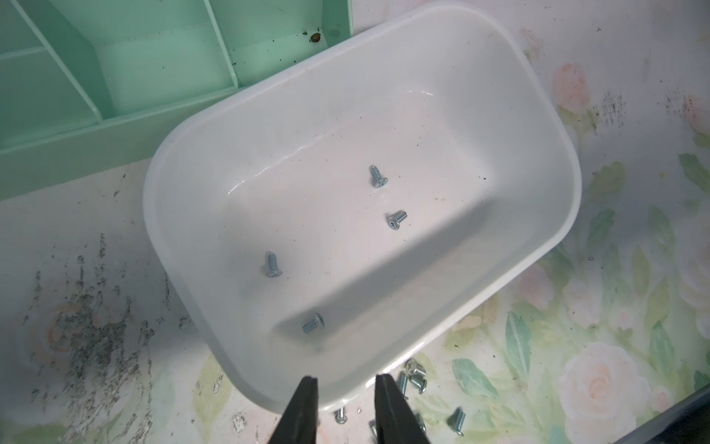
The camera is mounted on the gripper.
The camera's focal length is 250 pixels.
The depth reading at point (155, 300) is 7.1 inches.
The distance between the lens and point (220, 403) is 7.1 inches.
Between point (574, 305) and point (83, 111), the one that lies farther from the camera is point (574, 305).
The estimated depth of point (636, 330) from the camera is 9.5 inches.
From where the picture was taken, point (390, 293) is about 8.0 inches away.
